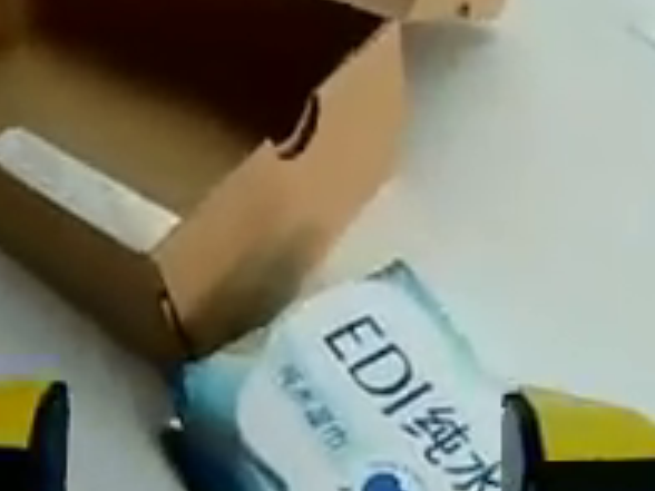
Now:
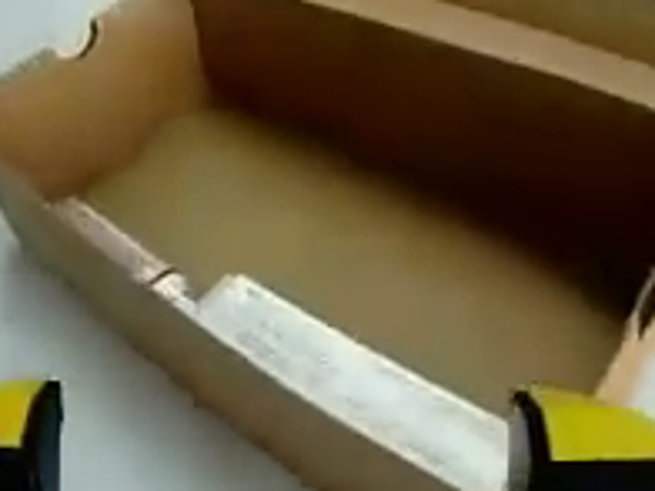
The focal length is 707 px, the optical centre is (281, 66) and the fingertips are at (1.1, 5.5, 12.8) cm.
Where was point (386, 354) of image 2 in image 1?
[104, 173]
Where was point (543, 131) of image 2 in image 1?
[274, 32]
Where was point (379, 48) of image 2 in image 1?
out of view
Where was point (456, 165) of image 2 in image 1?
[212, 63]
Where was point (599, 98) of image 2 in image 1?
out of view
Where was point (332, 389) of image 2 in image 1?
[58, 192]
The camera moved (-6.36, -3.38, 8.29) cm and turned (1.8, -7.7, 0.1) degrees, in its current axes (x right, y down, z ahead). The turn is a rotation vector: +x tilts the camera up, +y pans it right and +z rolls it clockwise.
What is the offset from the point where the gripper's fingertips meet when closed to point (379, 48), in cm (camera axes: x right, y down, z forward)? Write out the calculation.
Same point in image 1: out of view, so can't triangulate
Depth ≈ 31.4 cm
Right of the camera = (x − centre x) × depth ÷ focal length = (379 − 281) × 31.4 ÷ 707 = 4.4 cm
Down from the camera = (y − centre y) × depth ÷ focal length = (48 − 66) × 31.4 ÷ 707 = -0.8 cm
From the fingertips = (right, down, depth) − fingertips = (4.4, -0.8, 31.4) − (1.1, 5.5, 12.8) = (3.3, -6.3, 18.6) cm
If I closed now, would that point be between the fingertips? no
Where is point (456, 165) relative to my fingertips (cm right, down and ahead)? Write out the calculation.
Same point in image 1: (212, 63)
Lens distortion: small
Corrected for the turn = (212, 63) rotated by (-1.8, 7.7, -0.1) degrees = (307, 85)
Disparity in x = 307 − 456 = -149 px
Pixels from centre = 307 − 281 = 26 px
Depth = (focal length × move right − pixels from centre × move ahead) ÷ disparity = (707 × (-6.36) − 26 × 8.29) ÷ (-149) = (-4496.52 − 215.54) ÷ (-149) = -4712.06 ÷ (-149) = 31.6 cm
Right of the camera ≈ 8.1 cm
Down from the camera ≈ 4.6 cm
From the fingertips = (right, down, depth) − fingertips = (8.1, 4.6, 31.6) − (1.1, 5.5, 12.8) = (7.0, -0.9, 18.8) cm
If I closed now, would that point be between the fingertips? no
